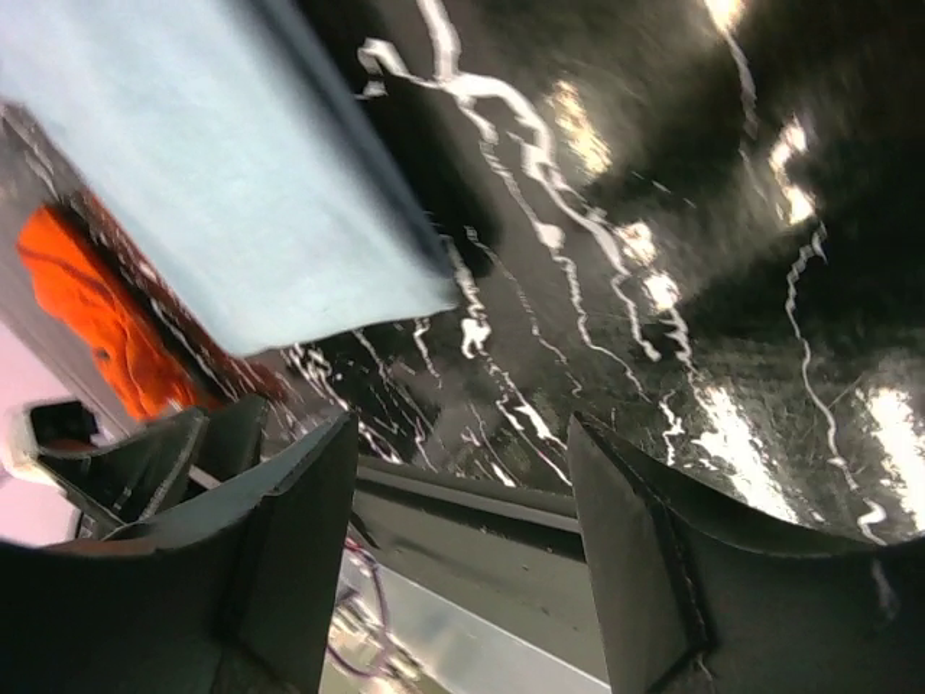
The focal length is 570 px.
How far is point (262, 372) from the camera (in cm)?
40.4
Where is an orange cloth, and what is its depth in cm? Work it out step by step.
Location: (78, 289)
Endpoints: (25, 226), (169, 403)
Span in the image = √((169 − 25)² + (403 − 226)²) = 228 px
Physical span ≈ 19.7 cm
Distance = focal length × physical span ÷ span in the image = 570 × 19.7 ÷ 228 = 49.2 cm
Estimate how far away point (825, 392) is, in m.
0.116
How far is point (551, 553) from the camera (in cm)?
26.2
